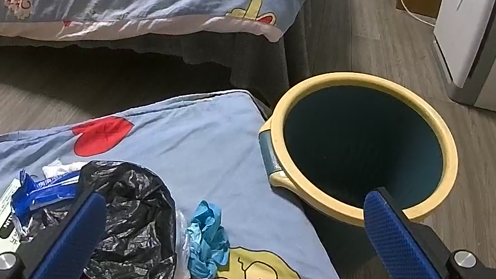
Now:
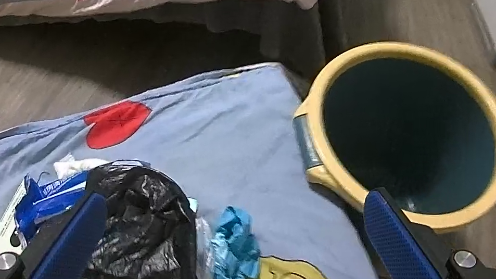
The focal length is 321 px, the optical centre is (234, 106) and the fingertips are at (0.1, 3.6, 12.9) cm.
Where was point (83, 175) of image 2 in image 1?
[73, 173]
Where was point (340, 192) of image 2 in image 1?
[299, 193]
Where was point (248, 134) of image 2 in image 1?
[219, 148]
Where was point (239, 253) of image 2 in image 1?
[211, 242]
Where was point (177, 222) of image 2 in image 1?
[159, 209]
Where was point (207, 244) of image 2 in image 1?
[184, 231]
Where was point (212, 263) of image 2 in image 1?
[188, 247]
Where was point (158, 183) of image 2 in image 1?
[143, 177]
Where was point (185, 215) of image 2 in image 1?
[166, 202]
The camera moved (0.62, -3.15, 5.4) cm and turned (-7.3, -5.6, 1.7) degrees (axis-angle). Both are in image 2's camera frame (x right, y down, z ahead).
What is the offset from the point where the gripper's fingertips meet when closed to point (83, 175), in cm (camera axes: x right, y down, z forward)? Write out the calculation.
Same point in image 1: (73, 173)
Lens distortion: significant, but it mostly cancels in the depth
Corrected for the turn = (73, 173) rotated by (7.3, 5.6, -1.7) degrees = (114, 133)
Parallax in y = 133 - 175 = -42 px
Pixels from centre = 133 - 106 = 27 px
Depth = (focal length · move down - pixels from centre · move ahead) / parallax = (321 · (-3.15) - 27 · 5.4) / (-42) = (-1011.15 - 145.8) / (-42) = -1156.95 / (-42) = 27.5 cm
Right of the camera ≈ -14.3 cm
Down from the camera ≈ 6.6 cm
Offset = (right, down, depth) - fingertips = (-14.3, 6.6, 27.5) - (0.1, 3.6, 12.9) = (-14.4, 3.0, 14.6) cm
Between the fingers? no
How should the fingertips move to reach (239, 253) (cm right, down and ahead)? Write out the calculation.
Same point in image 1: (211, 242)
Lens distortion: significant, but it mostly cancels in the depth
Corrected for the turn = (211, 242) rotated by (7.3, 5.6, -1.7) degrees = (246, 196)
Parallax in y = 196 - 253 = -57 px
Pixels from centre = 196 - 106 = 90 px
Depth = (focal length · move down - pixels from centre · move ahead) / parallax = (321 · (-3.15) - 90 · 5.4) / (-57) = (-1011.15 - 486) / (-57) = -1497.15 / (-57) = 26.3 cm
Right of the camera ≈ 0.4 cm
Down from the camera ≈ 13.0 cm
Offset = (right, down, depth) - fingertips = (0.4, 13.0, 26.3) - (0.1, 3.6, 12.9) = (0.3, 9.4, 13.4) cm
Between the fingers? no
